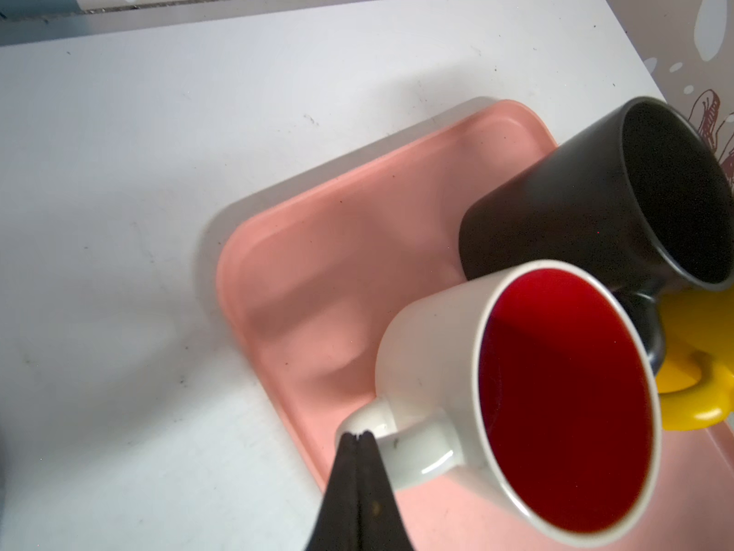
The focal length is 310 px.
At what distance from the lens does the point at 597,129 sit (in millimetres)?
134

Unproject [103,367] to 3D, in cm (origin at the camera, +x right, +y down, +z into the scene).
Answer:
(-11.0, 3.6, 12.5)

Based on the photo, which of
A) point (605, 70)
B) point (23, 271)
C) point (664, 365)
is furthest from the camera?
point (605, 70)

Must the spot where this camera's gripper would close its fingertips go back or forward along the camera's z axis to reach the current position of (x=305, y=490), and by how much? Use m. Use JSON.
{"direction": "forward", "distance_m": 0.049}

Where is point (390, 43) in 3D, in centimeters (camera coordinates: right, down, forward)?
(1.7, -16.1, 22.8)

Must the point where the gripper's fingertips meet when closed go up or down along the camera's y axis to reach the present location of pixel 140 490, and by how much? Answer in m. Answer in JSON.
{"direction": "down", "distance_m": 0.031}

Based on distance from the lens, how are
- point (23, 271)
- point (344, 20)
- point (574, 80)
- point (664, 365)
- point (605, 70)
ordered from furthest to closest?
point (605, 70) → point (574, 80) → point (344, 20) → point (664, 365) → point (23, 271)

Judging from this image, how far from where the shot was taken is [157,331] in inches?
5.31

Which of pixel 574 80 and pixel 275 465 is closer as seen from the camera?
pixel 275 465

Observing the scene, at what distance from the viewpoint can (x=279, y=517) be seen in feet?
0.453

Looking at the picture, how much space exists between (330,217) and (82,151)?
120mm

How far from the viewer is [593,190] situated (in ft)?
0.419

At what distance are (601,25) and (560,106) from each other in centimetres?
16.2

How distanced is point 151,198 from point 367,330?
125 millimetres

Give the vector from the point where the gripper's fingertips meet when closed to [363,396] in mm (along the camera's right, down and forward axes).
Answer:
(2, 9, 66)

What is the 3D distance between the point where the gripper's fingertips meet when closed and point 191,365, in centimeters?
8.6

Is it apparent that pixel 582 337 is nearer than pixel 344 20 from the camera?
Yes

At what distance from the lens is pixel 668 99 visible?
417 mm

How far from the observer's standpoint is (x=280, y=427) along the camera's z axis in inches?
5.74

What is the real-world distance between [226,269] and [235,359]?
0.040 m

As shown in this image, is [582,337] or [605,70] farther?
[605,70]

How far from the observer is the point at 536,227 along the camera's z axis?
0.153m

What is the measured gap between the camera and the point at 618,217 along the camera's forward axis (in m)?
0.122

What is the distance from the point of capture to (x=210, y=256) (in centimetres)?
15.0

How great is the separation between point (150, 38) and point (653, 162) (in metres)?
0.272

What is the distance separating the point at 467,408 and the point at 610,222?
0.303 feet

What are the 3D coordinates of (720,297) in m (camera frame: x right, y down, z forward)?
(0.153, 0.009, 0.140)
